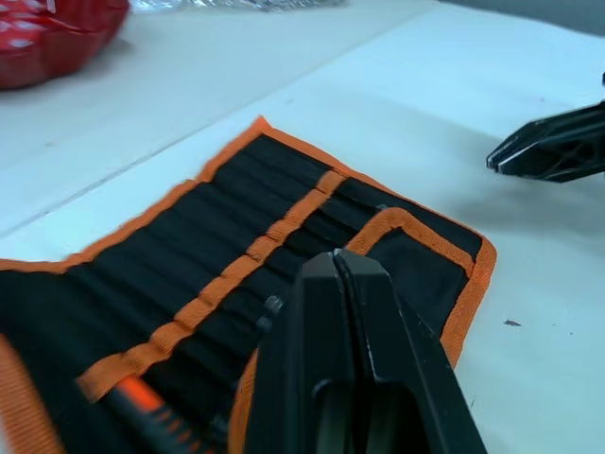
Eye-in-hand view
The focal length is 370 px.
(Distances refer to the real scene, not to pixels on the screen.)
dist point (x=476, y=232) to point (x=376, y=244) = 5.6 centimeters
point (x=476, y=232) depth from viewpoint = 19.6 centimeters
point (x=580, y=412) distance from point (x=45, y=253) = 24.0 centimeters
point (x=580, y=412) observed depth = 13.5 centimeters
